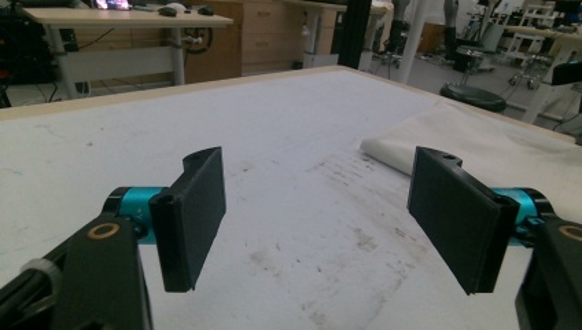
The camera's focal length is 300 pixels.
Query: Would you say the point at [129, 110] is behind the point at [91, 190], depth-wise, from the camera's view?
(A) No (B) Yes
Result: B
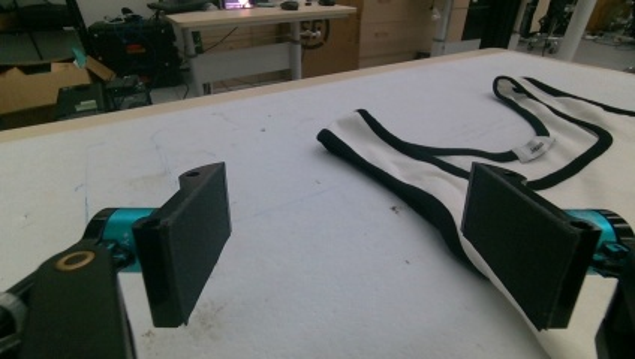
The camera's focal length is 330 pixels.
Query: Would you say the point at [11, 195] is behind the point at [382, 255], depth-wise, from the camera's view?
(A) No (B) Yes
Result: B
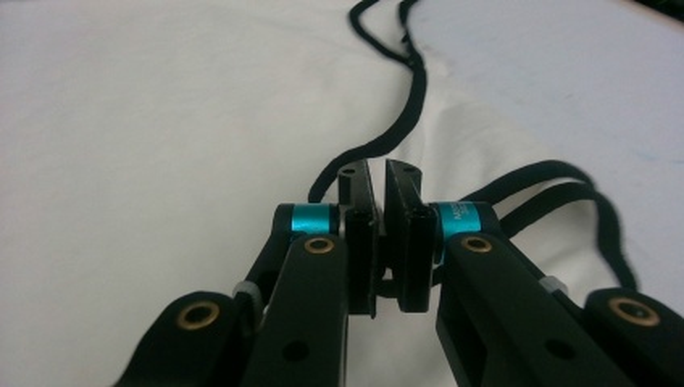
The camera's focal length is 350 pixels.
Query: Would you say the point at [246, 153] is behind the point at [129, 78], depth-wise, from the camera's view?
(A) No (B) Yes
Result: A
